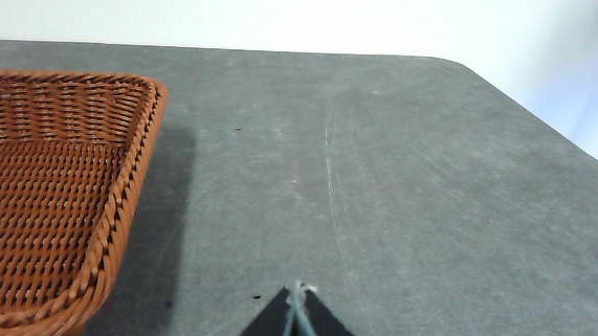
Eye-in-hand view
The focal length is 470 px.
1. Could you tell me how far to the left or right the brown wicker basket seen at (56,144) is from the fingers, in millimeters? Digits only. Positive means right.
-201
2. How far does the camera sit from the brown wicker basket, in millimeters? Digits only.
392
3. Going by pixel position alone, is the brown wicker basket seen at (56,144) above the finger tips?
yes
